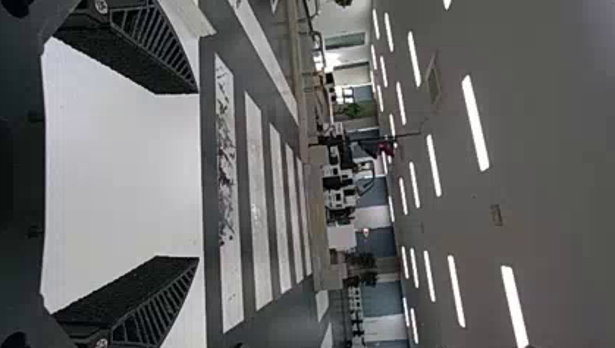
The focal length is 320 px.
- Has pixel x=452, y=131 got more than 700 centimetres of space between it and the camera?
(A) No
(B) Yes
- (A) No
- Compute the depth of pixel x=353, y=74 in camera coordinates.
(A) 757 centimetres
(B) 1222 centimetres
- (B) 1222 centimetres
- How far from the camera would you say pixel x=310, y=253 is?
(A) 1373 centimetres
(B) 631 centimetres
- (B) 631 centimetres
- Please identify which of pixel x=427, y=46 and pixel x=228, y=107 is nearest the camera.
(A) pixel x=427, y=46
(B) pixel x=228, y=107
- (B) pixel x=228, y=107
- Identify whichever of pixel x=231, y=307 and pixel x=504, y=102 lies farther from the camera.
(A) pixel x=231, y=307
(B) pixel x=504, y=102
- (B) pixel x=504, y=102
